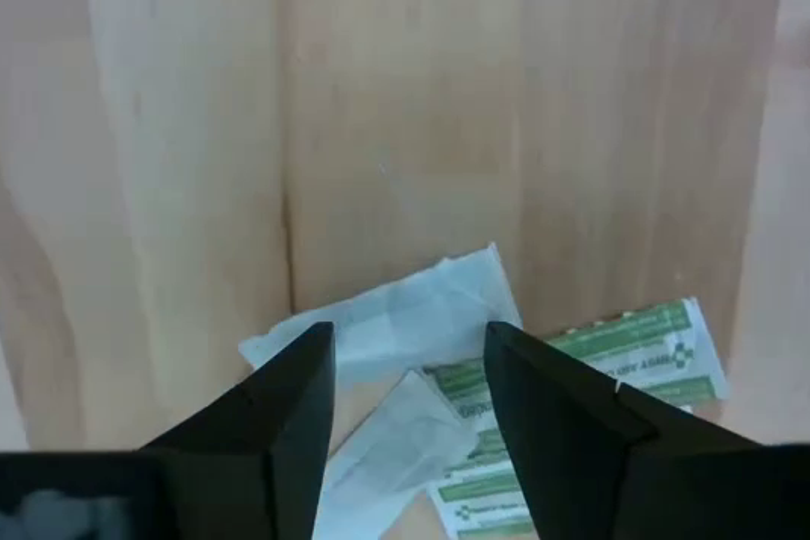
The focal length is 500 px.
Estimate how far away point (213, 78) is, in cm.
10.3
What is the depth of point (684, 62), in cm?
8.9
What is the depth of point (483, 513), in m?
0.120
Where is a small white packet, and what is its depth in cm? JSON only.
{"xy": [410, 325], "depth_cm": 11.0}
